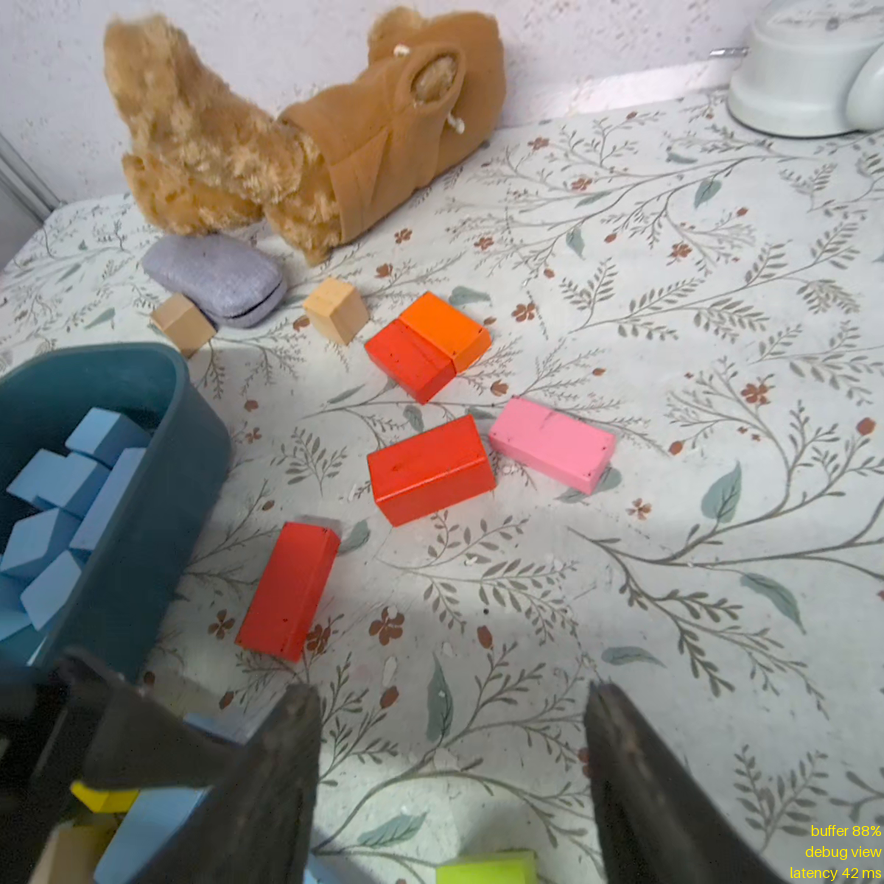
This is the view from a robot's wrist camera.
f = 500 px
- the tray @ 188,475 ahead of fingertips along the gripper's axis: 16.9 centimetres
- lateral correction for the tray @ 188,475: Left
